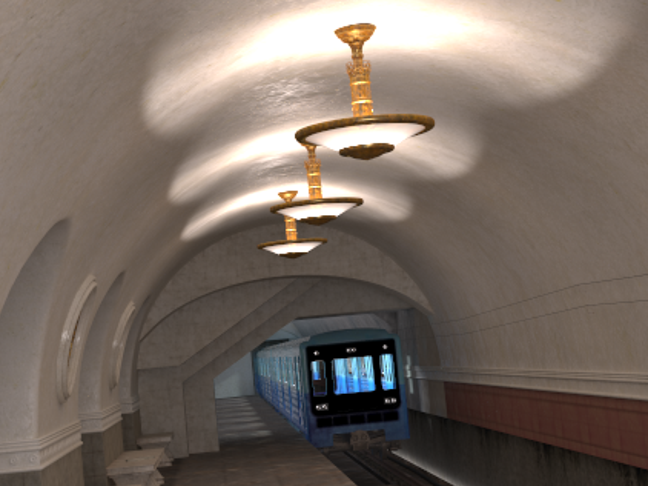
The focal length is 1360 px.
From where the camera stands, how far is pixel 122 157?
10.2 m

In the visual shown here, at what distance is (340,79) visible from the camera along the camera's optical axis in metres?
11.6

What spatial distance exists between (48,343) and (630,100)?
5168 millimetres

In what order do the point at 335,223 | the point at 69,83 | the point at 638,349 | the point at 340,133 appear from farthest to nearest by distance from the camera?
the point at 335,223, the point at 638,349, the point at 340,133, the point at 69,83

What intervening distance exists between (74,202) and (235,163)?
17.8 feet

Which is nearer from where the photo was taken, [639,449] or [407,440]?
[639,449]

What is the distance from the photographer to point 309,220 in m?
14.4

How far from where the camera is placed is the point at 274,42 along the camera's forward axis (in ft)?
31.7

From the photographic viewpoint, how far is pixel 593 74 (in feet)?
32.1

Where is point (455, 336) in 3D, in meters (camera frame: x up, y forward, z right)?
(-1.56, 22.92, 2.20)

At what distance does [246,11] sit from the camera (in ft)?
27.7

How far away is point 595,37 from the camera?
29.7 feet

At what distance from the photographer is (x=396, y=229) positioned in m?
21.1

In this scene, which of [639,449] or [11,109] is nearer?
[11,109]

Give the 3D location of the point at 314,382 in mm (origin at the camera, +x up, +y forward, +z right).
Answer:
(-2928, 28773, -213)

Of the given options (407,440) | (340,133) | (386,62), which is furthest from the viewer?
(407,440)

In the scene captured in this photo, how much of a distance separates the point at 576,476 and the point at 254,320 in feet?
33.4

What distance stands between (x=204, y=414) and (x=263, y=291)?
2.97 metres

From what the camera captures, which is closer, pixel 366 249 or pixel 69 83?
pixel 69 83

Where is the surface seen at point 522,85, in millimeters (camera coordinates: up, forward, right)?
(1251, 10822, 1578)

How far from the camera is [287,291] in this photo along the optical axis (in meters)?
25.7

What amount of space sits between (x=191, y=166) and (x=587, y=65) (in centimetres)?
501

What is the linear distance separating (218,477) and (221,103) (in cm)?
1026
